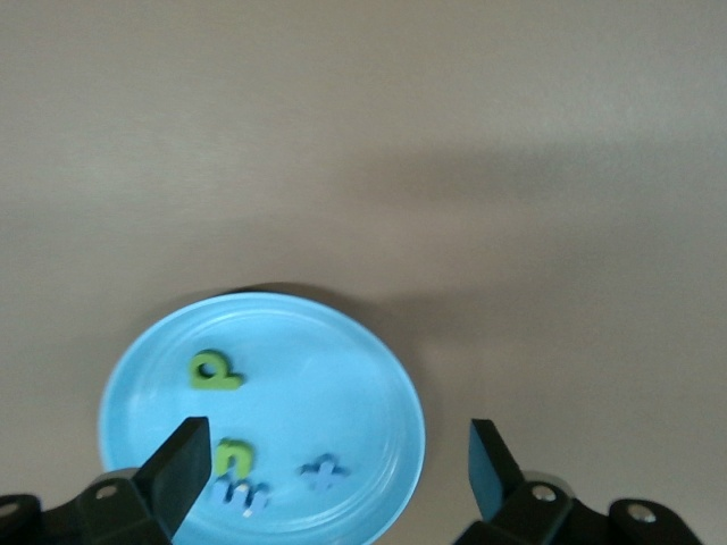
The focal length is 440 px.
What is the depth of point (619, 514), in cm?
9.6
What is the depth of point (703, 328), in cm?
29.7
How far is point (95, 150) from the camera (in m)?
0.253
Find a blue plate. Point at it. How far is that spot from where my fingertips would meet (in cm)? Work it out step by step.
Where the fingertips would meet: at (339, 443), depth: about 16.4 cm
Blue plate: at (326, 409), depth: about 29.2 cm
Ahead = object depth - fingertip depth = 29.2 - 16.4 = 12.8 cm
Right of the fingertips: about -1.7 cm
Down from the fingertips: about 2.5 cm
Total distance = sqrt(ahead^2 + right^2 + down^2) = sqrt(12.8^2 + (-1.7)^2 + 2.5^2) = 13.2 cm
